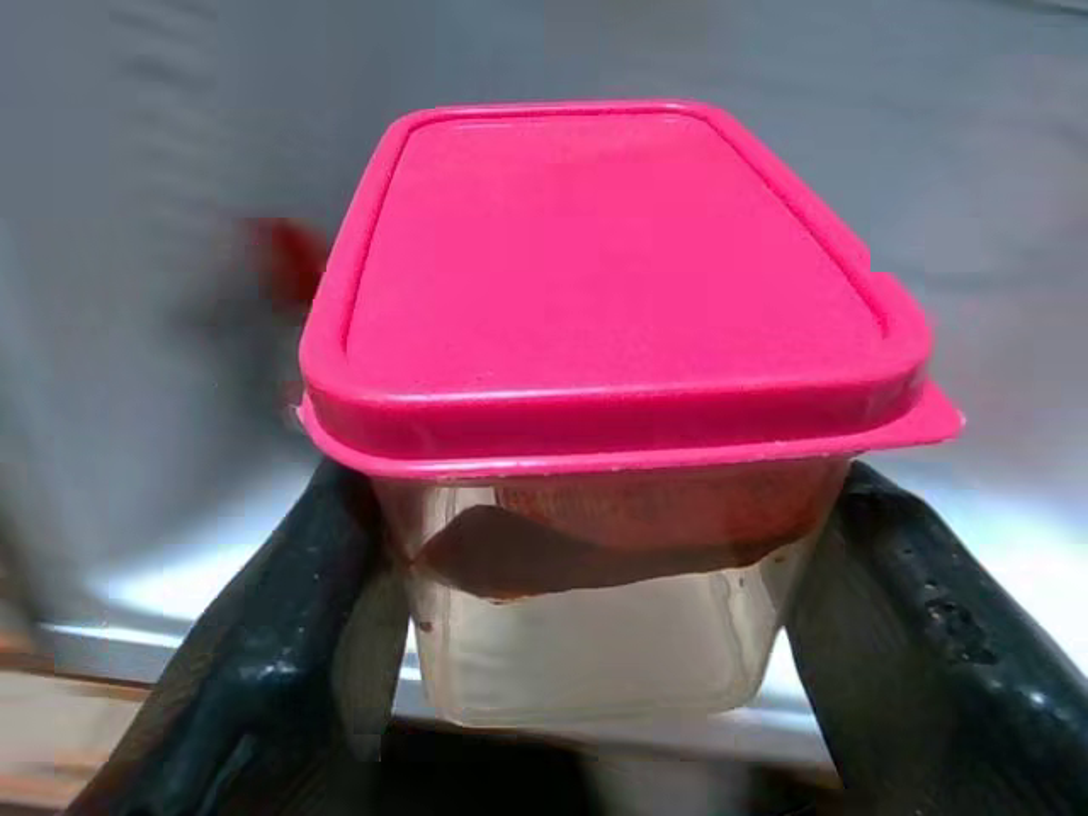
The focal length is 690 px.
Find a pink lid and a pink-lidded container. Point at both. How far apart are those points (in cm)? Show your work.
Pink lid: at (580, 288), depth ≈ 7.9 cm
Pink-lidded container: at (606, 356), depth ≈ 6.6 cm
Offset across the image ≈ 0.9 cm
Depth offset = 7.9 - 6.6 = 1.3 cm
Total distance = sqrt(offset across the image^2 + depth offset^2) = sqrt(0.9^2 + 1.3^2) = 1.6 cm
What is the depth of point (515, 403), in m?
0.06
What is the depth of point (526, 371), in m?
0.07
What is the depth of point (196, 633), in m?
0.06
